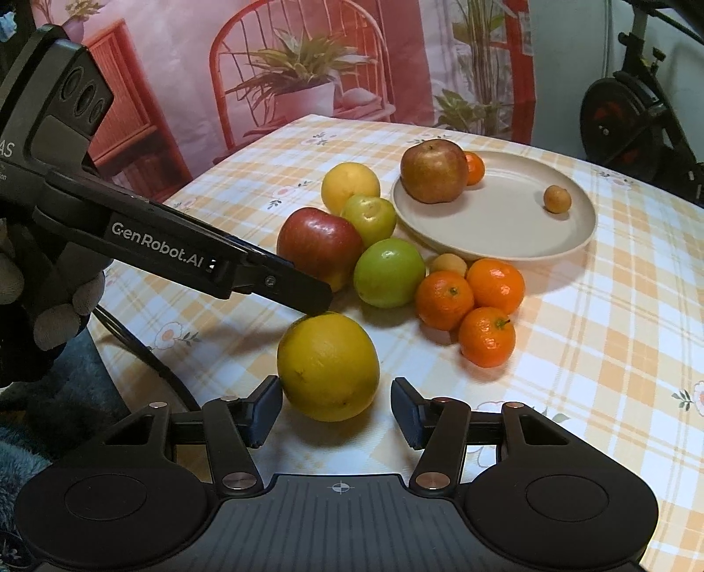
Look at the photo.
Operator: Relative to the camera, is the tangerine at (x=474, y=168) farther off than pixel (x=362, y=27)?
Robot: No
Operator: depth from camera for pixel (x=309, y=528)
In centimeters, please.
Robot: Approx. 4.6 centimeters
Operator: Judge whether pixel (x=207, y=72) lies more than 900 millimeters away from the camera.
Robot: No
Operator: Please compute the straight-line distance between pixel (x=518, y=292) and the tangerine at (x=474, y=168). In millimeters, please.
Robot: Approx. 173 millimeters
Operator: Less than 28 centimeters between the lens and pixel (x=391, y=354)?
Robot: Yes
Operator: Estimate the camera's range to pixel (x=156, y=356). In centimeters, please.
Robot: Approx. 25.2 centimeters
